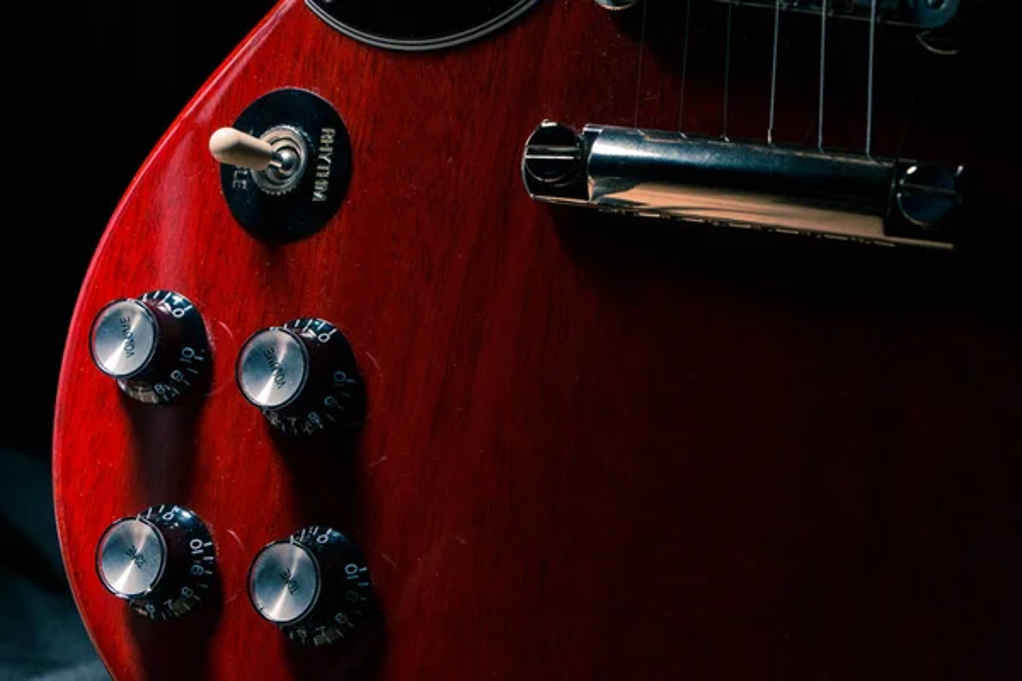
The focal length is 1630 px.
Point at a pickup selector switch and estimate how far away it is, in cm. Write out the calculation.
Pixel: (283, 164)
Opposite edges: (273, 242), (295, 89)
Apparent span = √((295 - 273)² + (242 - 89)²) = 155 px
Actual span ≈ 3.6 cm
Distance from the camera = focal length · actual span / apparent span = 1630 · 3.6 / 155 = 37.9 cm
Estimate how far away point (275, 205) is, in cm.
38.3
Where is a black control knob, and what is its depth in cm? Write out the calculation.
Pixel: (302, 377)
Opposite edges: (242, 346), (363, 409)
Apparent span = √((363 - 242)² + (409 - 346)²) = 136 px
Actual span ≈ 3.1 cm
Distance from the camera = focal length · actual span / apparent span = 1630 · 3.1 / 136 = 37.2 cm
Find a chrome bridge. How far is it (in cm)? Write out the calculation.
Pixel: (743, 186)
Opposite edges: (522, 162), (958, 206)
Apparent span = √((958 - 522)² + (206 - 162)²) = 438 px
Actual span ≈ 9.2 cm
Distance from the camera = focal length · actual span / apparent span = 1630 · 9.2 / 438 = 34.2 cm
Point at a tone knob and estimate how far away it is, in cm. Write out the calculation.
Pixel: (314, 586)
Opposite edges: (254, 560), (375, 617)
Apparent span = √((375 - 254)² + (617 - 560)²) = 134 px
Actual span ≈ 3.0 cm
Distance from the camera = focal length · actual span / apparent span = 1630 · 3.0 / 134 = 36.5 cm
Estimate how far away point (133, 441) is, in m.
0.39
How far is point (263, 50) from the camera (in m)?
0.39
